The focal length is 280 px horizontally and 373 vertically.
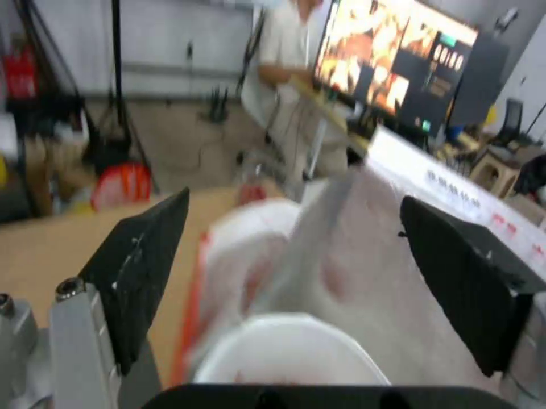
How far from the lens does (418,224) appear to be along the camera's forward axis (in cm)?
11.5

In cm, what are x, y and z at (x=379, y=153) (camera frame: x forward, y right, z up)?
(27.5, 10.7, 3.9)

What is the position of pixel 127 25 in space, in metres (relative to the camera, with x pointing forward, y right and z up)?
(2.263, -1.195, 1.119)

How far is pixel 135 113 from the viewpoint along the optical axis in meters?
2.37

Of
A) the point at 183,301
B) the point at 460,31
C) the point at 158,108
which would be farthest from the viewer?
the point at 158,108

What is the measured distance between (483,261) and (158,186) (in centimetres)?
197.1

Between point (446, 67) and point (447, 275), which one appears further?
point (446, 67)

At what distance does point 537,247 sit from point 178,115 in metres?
2.67

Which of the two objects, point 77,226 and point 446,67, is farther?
point 446,67

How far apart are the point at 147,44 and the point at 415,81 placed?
2212 millimetres

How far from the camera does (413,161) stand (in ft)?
0.86

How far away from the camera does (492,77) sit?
1.59 m

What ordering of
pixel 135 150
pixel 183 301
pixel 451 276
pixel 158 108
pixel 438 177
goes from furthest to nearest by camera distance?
pixel 158 108 > pixel 135 150 > pixel 183 301 > pixel 438 177 > pixel 451 276

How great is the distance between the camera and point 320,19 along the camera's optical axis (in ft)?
6.16

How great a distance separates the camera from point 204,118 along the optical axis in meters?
2.67

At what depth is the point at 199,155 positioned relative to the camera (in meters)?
2.24

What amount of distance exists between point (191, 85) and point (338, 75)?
1.92 meters

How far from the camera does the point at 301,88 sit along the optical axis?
4.811ft

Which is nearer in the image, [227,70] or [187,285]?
[187,285]

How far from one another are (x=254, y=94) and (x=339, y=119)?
76.7 centimetres

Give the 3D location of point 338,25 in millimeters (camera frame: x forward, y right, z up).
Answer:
(1183, 287, 584)

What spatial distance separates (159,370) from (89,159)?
1.69m

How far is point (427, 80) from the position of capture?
116.0cm
